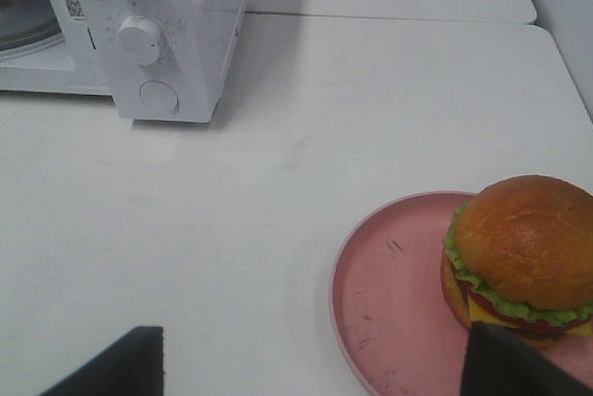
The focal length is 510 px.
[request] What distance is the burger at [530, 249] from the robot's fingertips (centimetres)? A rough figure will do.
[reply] 23
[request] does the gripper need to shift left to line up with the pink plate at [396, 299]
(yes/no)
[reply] no
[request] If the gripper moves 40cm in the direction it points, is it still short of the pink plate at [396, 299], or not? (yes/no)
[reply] no
